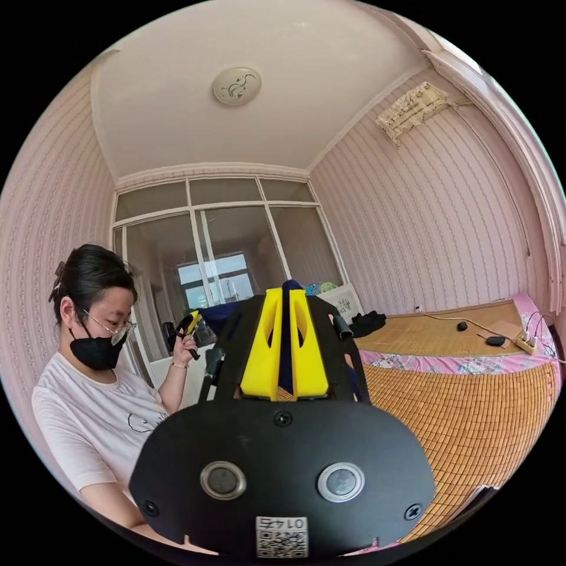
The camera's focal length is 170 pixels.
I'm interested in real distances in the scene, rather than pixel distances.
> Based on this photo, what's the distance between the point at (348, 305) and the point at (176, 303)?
2.02 m
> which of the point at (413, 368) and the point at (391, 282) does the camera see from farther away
the point at (391, 282)
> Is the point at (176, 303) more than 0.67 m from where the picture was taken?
yes
